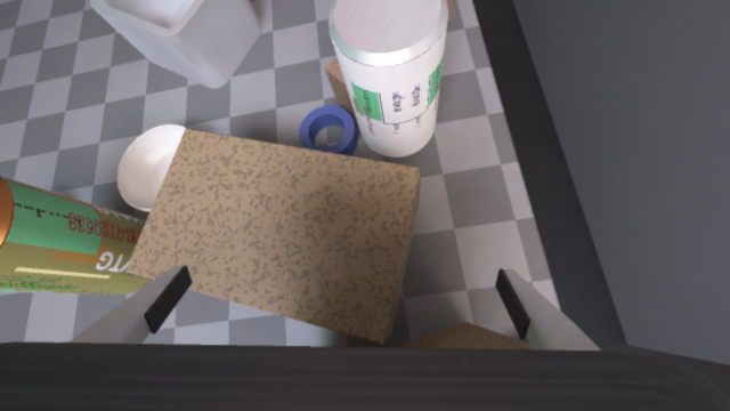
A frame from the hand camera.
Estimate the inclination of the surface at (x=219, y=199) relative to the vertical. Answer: 90 degrees
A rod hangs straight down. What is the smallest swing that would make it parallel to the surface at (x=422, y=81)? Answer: 0 degrees
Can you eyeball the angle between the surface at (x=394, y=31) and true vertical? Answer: 90 degrees
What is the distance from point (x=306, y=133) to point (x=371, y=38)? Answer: 12 cm
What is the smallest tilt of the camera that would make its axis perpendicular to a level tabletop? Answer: 18 degrees
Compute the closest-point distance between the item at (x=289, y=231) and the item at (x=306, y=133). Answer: 2 cm
